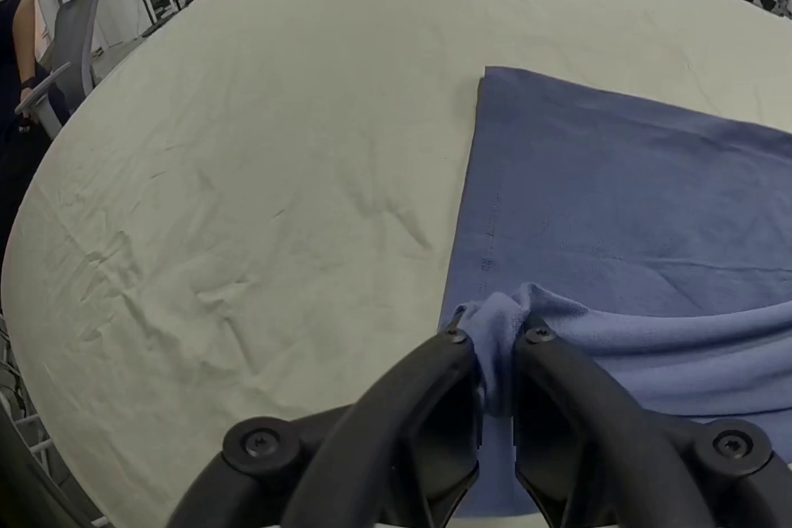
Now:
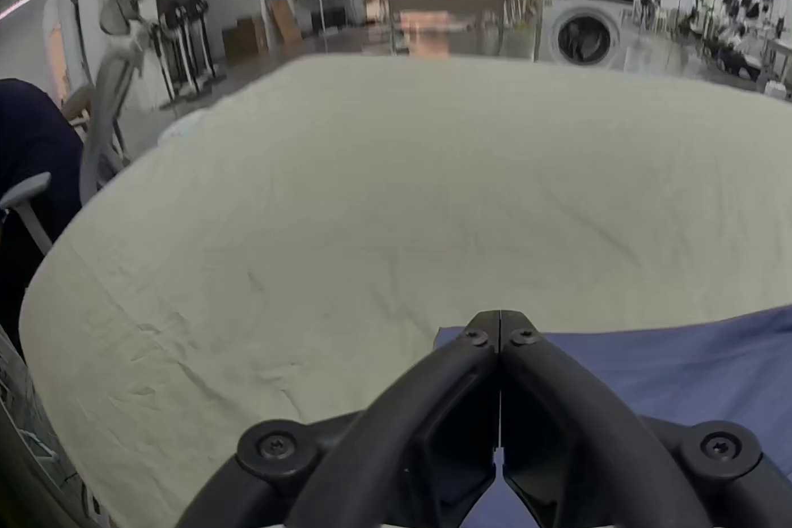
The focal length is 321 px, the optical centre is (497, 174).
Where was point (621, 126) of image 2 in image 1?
[644, 14]
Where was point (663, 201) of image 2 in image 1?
[696, 93]
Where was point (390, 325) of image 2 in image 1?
[362, 221]
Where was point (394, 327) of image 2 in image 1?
[368, 224]
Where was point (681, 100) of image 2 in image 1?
[704, 3]
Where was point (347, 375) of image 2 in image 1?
[304, 293]
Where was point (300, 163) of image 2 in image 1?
[269, 42]
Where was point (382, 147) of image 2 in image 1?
[366, 17]
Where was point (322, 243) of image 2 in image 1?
[285, 123]
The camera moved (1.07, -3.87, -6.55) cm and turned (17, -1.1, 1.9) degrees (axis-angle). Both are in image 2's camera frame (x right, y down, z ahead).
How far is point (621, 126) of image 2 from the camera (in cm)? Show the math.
In image 1: (644, 14)
Lens distortion: too large to triangulate
Depth by eye: about 56.6 cm
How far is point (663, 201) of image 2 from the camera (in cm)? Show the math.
In image 1: (696, 93)
Lens distortion: too large to triangulate
Depth by eye: about 38.2 cm
